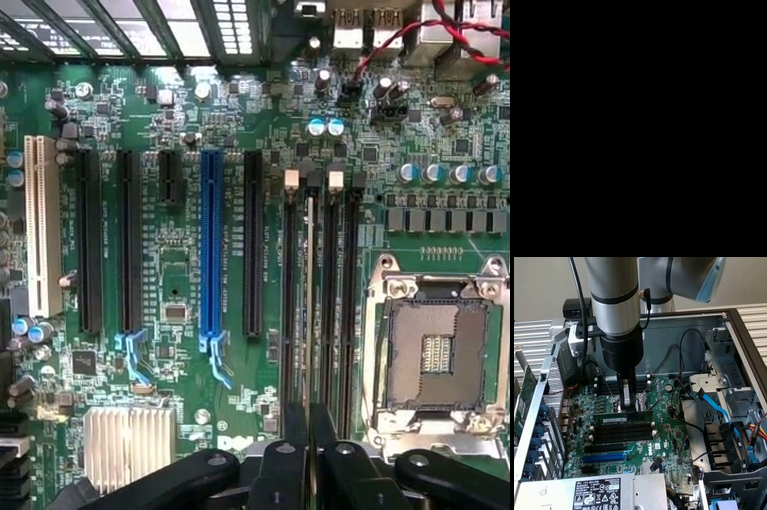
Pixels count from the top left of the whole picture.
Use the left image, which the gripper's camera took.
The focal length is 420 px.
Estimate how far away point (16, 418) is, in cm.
21.4
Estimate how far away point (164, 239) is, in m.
0.211
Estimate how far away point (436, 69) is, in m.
0.202
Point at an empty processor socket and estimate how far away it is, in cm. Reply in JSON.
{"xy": [436, 351], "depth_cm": 21.6}
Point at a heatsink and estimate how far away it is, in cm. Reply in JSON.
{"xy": [127, 436], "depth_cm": 21.2}
